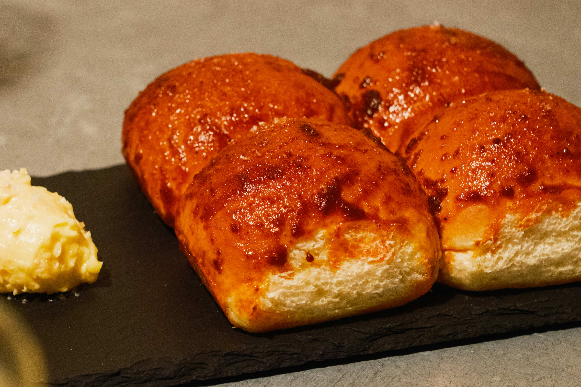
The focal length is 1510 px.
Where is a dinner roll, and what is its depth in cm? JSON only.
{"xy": [308, 227], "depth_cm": 40.5}
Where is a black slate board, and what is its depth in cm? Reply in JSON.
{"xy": [193, 330], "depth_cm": 41.1}
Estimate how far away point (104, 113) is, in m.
0.554
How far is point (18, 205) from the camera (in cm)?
42.3
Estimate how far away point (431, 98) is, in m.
0.471
